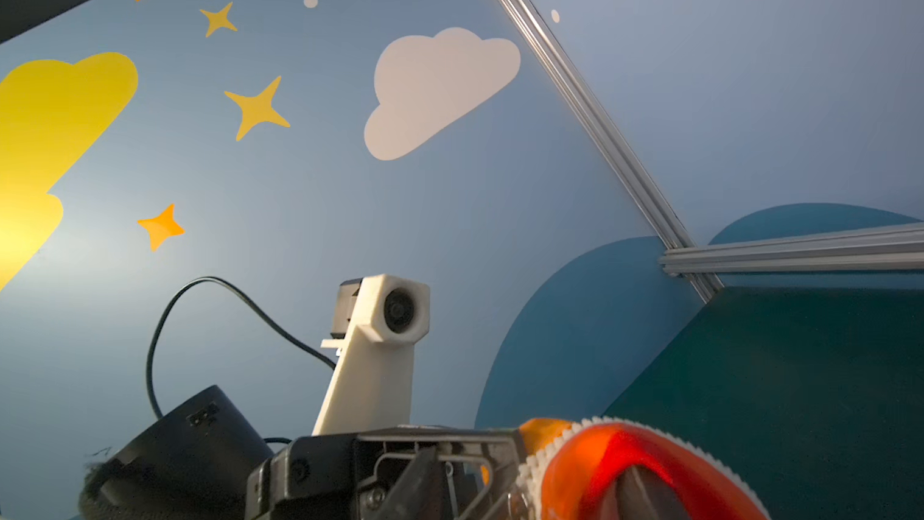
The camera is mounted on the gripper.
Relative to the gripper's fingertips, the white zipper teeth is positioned 0.004 metres right, 0.004 metres down and 0.001 metres forward.
